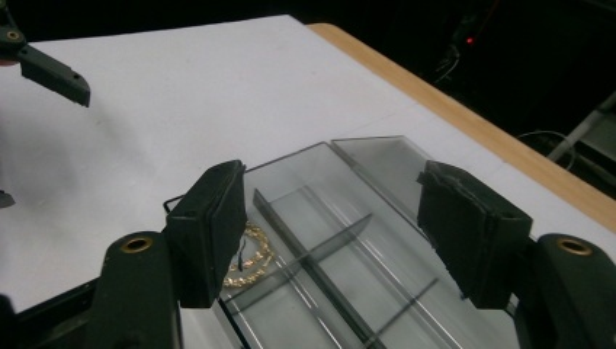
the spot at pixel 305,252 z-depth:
0.201 m
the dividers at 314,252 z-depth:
0.197 m
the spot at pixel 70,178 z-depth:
0.229 m
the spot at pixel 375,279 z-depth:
0.214 m
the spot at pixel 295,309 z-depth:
0.192 m
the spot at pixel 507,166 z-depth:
0.335 m
